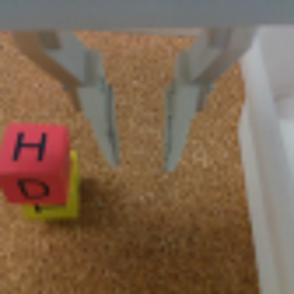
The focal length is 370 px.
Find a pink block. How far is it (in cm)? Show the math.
Location: (33, 159)
Endpoints: (35, 127), (35, 201)
Size in pixels = 201 − 127 = 74 px
Real size ≈ 4.2 cm
Depth = focal length × real size ÷ size in pixels = 370 × 4.2 ÷ 74 = 21.0 cm
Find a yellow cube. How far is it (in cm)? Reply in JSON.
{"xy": [71, 211], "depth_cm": 24.8}
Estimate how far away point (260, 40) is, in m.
0.282
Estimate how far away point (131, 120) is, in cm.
31.5
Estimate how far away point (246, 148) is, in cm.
27.0
